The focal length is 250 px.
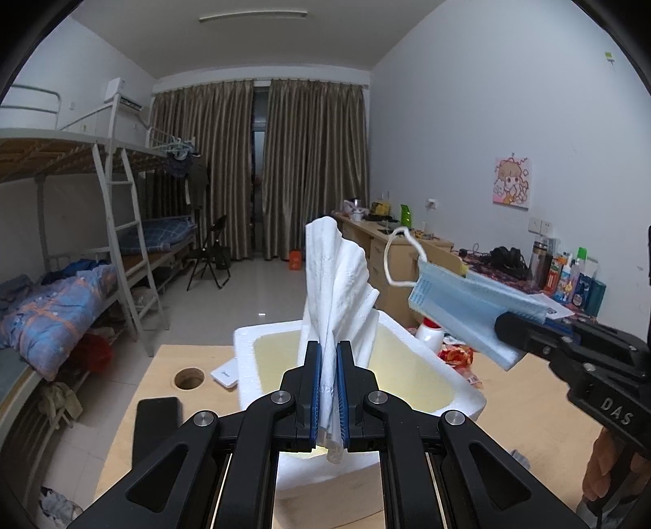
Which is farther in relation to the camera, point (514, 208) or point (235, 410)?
point (514, 208)

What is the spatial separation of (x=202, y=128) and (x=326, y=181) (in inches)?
77.72

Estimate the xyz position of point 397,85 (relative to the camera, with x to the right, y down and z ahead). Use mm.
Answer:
(814, -2292, 2146)

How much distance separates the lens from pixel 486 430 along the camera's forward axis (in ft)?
0.888

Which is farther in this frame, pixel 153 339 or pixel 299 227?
pixel 299 227

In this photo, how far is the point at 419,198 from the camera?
6.989 feet

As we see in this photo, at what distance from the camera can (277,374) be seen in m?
0.249

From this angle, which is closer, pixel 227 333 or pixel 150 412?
pixel 150 412

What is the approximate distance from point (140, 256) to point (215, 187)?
149.6 centimetres

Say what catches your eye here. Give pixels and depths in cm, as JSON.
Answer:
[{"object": "flat white gadget", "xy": [226, 372], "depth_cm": 36.5}, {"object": "black phone", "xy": [157, 419], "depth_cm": 25.2}, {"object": "folded white paper tissue", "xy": [334, 277], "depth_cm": 13.9}, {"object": "pale wooden table", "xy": [155, 366], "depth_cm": 36.7}]

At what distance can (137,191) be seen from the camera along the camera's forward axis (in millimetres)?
2604

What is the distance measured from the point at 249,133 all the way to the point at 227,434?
366.3 centimetres

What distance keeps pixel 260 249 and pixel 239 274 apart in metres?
0.769

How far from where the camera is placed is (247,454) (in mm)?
52

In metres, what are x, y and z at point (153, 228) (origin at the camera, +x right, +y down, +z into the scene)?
(-2.179, -0.680, 2.532)

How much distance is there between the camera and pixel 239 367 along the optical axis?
7.38 inches

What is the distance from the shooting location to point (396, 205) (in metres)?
2.613

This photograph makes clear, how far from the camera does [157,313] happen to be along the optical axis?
1.891 metres
